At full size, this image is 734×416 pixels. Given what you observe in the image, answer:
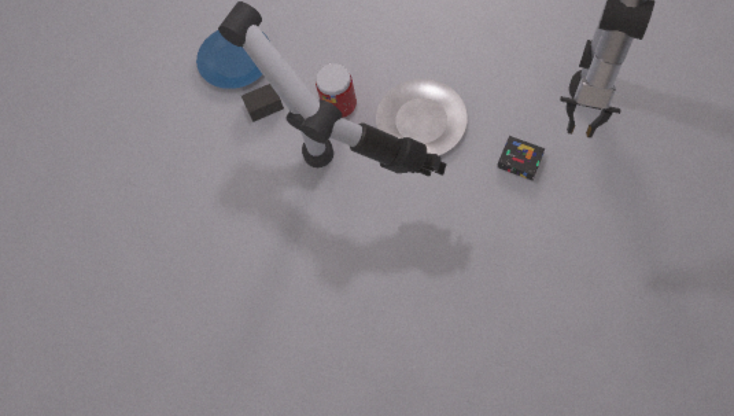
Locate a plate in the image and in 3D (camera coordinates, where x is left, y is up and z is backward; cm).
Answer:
[424,114], at (-13.1, 21.3, -156.9)

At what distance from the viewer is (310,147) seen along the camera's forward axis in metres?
1.49

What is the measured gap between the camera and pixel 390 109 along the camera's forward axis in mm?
1576

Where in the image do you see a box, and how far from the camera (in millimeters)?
(520, 158), 1480 millimeters

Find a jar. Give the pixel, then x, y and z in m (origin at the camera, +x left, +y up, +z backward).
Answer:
(336,87), at (0.065, 0.261, -1.488)

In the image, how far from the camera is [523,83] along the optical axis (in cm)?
158.0

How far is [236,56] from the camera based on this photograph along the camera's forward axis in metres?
1.68

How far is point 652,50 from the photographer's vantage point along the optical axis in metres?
1.58

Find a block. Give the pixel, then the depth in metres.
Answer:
(262, 102), 1.576 metres

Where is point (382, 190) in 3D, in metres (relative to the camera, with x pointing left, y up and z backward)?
(-0.033, 0.040, -1.515)

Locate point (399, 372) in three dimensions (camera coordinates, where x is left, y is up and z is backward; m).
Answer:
(-0.065, -0.318, -1.369)

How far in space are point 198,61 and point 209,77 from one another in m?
0.06

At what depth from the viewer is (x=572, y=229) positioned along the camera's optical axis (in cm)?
143.9

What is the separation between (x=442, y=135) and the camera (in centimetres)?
154.5

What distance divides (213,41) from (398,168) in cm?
69.6

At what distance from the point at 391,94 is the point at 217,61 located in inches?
17.20

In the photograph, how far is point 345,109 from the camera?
5.098 feet
